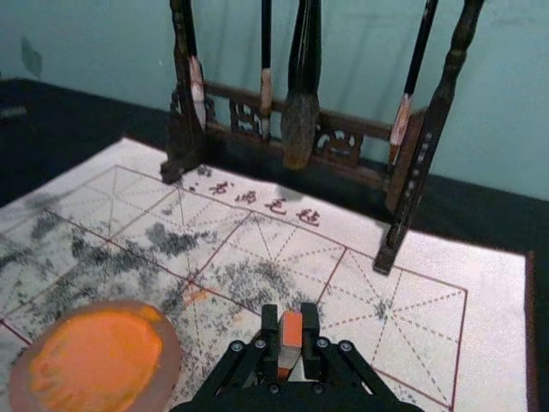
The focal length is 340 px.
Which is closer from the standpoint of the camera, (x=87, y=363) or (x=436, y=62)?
(x=87, y=363)

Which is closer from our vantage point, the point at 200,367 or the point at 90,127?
the point at 200,367

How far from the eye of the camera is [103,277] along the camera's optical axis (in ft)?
0.928

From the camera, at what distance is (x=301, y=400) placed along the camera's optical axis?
10.4 cm

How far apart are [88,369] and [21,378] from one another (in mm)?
41

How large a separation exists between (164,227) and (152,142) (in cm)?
18.1

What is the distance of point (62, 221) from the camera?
0.339 metres

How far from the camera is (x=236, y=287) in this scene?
0.272m

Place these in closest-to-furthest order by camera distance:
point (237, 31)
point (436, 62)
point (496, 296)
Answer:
point (496, 296) < point (436, 62) < point (237, 31)

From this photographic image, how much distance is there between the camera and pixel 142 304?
245mm

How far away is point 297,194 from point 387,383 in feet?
0.663

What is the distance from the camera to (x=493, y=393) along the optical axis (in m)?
0.208

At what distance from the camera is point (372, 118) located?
1.312 feet

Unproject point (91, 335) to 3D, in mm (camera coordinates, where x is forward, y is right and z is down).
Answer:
(223, -121, 86)

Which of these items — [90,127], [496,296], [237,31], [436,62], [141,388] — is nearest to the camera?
[141,388]

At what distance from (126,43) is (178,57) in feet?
0.793

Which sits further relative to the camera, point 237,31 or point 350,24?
point 237,31

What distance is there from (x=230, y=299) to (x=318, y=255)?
0.282 ft

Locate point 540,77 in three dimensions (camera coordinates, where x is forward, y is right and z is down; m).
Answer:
(0.307, 0.246, -0.118)

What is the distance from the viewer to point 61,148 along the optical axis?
45.4 centimetres

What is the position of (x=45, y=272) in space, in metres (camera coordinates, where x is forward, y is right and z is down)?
(0.287, -0.195, 0.057)

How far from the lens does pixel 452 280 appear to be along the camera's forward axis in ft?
0.902

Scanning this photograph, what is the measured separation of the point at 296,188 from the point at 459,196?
0.175 m
